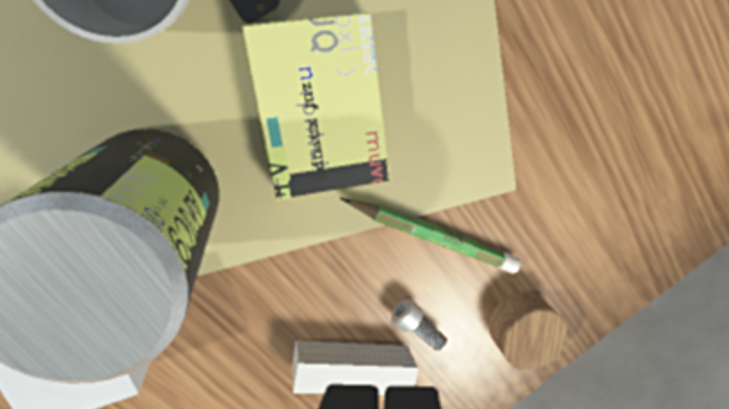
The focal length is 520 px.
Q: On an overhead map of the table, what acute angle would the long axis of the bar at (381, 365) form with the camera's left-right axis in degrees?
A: 10°
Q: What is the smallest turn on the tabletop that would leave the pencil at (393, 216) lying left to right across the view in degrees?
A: 24°
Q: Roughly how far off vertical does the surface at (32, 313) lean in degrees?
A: 90°
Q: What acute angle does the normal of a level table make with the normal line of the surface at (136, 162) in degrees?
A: 90°
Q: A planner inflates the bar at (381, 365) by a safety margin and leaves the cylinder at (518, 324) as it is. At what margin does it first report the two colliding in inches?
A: 2.2 in
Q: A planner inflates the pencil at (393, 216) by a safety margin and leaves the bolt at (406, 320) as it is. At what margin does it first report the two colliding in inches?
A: 1.5 in
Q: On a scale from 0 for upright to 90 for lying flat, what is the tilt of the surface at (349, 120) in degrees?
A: 90°
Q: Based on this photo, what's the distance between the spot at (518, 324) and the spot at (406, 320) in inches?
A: 2.8 in
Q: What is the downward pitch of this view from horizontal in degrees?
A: 70°
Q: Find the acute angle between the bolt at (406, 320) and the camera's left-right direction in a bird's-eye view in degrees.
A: 45°
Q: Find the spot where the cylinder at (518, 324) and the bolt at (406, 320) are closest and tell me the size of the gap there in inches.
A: 1.3 in
